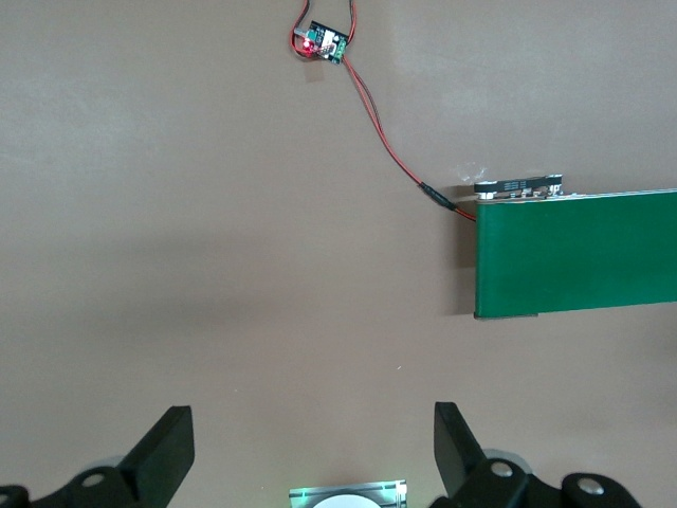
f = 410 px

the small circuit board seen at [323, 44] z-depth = 20 inches
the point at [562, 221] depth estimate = 20 inches
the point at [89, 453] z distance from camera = 25 inches
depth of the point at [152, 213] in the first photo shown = 22 inches
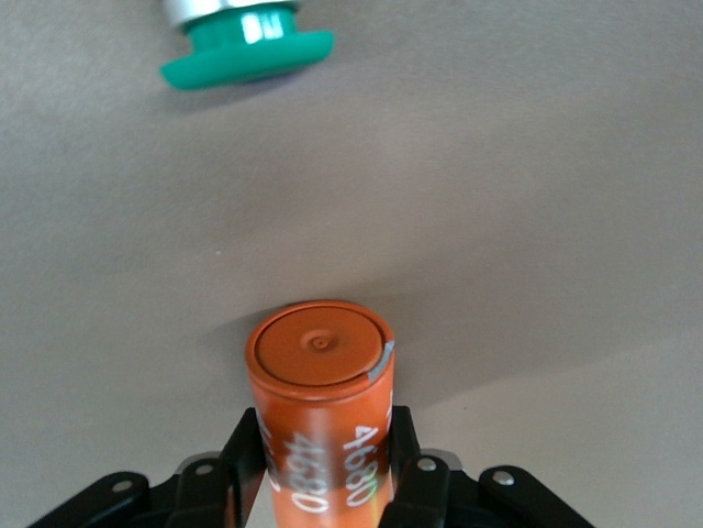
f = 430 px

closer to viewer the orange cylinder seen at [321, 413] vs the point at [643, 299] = the orange cylinder seen at [321, 413]
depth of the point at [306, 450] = 5 inches
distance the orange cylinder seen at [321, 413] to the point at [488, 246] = 3 inches
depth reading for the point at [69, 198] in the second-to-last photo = 21 inches
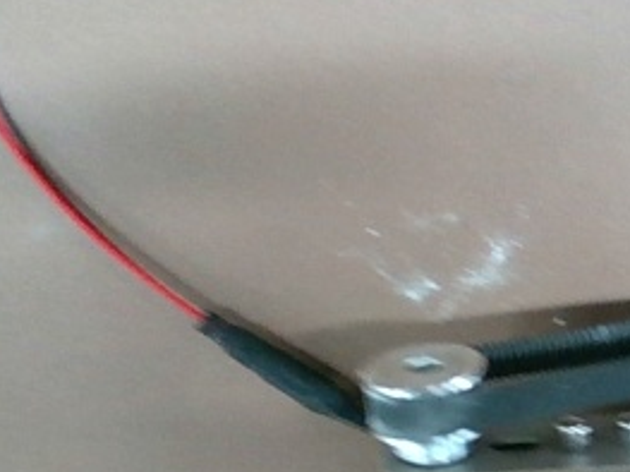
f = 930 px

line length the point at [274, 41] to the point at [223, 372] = 4 inches
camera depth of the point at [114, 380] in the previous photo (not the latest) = 6 inches
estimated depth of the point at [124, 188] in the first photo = 21 inches
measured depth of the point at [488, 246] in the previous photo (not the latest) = 6 inches
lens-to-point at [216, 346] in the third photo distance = 11 inches
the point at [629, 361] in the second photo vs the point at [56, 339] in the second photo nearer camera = the point at [56, 339] in the second photo
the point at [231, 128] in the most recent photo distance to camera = 10 inches
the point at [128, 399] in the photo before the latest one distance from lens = 6 inches
